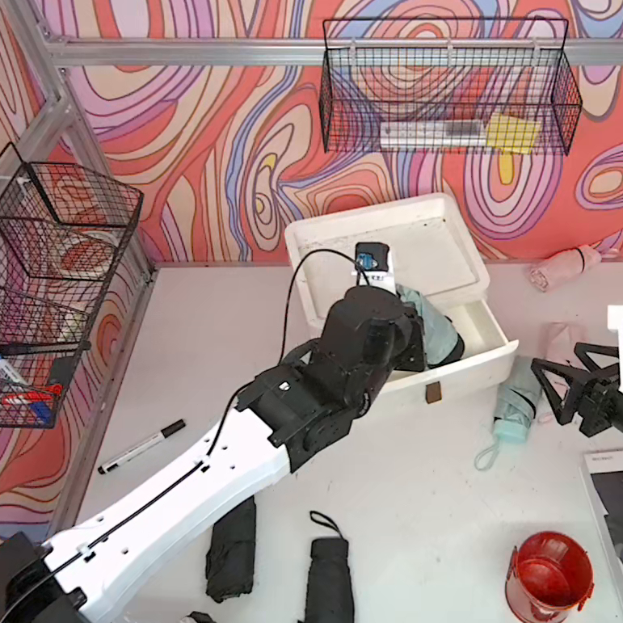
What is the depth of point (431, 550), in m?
0.864
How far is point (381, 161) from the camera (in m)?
1.094
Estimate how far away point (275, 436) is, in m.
0.489
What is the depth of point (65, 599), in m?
0.397
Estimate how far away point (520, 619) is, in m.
0.797
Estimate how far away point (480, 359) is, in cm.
81.2
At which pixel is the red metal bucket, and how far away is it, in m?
(551, 575), 0.824 m
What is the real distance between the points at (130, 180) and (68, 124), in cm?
15.0
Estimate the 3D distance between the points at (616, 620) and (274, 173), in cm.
91.5
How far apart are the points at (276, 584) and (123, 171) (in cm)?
77.1
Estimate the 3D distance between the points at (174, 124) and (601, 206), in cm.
80.5
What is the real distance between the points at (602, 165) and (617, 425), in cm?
64.0
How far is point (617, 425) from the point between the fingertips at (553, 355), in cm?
11.7
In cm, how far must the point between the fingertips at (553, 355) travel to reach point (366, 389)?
26.1
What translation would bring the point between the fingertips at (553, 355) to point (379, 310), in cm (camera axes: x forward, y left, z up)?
-17.6, 20.1, 5.1
